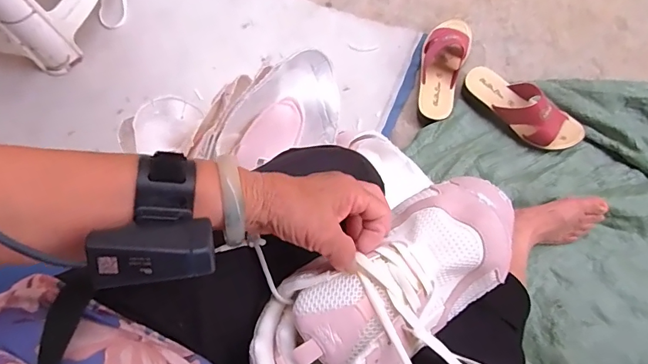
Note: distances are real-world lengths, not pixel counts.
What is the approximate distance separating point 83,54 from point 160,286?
731mm

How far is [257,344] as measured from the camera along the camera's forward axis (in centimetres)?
35.4

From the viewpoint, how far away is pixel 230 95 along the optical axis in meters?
0.563

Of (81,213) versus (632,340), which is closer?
(81,213)

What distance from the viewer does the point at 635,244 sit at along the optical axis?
0.721 m

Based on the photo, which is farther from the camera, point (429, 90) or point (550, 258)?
point (429, 90)

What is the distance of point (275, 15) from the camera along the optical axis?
35.27 inches

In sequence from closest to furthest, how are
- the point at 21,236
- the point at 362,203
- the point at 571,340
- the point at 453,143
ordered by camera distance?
the point at 21,236, the point at 362,203, the point at 571,340, the point at 453,143

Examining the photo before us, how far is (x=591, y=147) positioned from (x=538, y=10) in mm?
314

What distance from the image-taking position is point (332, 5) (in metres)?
0.897

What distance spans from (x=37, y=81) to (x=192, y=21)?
339mm

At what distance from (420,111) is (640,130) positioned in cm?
38.8

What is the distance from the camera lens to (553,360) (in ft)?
2.152

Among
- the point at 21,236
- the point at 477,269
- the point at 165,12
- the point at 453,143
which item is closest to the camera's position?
the point at 21,236

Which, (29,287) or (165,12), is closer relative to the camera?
(29,287)

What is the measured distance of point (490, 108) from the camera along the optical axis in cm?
79.1

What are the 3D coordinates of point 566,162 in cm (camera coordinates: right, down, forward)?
(43.4, -3.4, 77.1)

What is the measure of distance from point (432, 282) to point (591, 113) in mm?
614

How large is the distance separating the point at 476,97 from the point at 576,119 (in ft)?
0.605

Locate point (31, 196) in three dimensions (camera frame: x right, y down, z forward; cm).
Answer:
(-17.0, 0.9, 25.0)

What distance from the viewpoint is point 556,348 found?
0.657m

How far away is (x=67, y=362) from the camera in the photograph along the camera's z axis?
0.275 metres

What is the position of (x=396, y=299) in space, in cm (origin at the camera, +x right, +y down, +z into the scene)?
(5.7, 9.3, 34.2)
